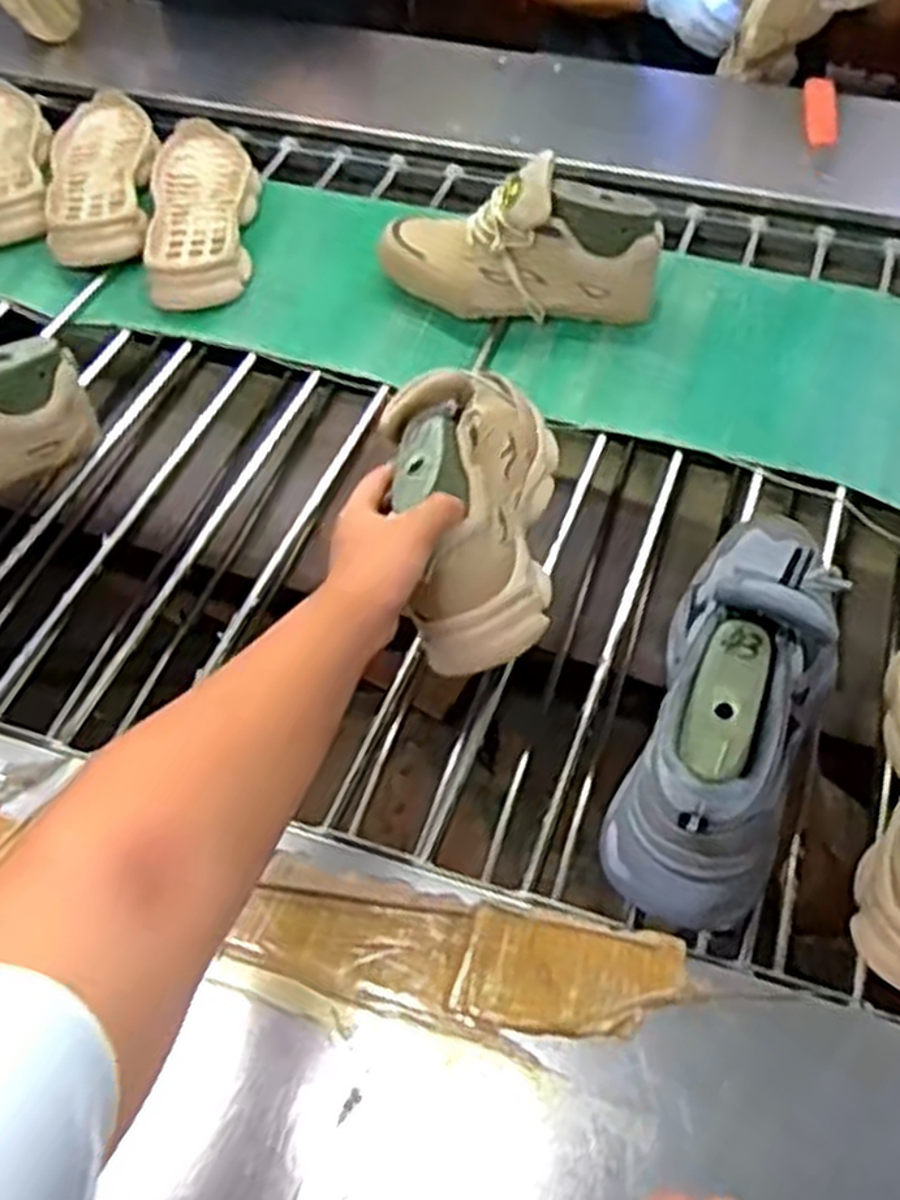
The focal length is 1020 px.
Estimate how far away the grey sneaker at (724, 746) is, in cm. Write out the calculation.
Edges: (796, 521), (657, 926)
Real size parallel to the image plane ≈ 27.4 cm
Size in the image = √((796 − 657)² + (926 − 521)²) = 428 px
Depth = focal length × real size ÷ size in the image = 1020 × 27.4 ÷ 428 = 65.3 cm
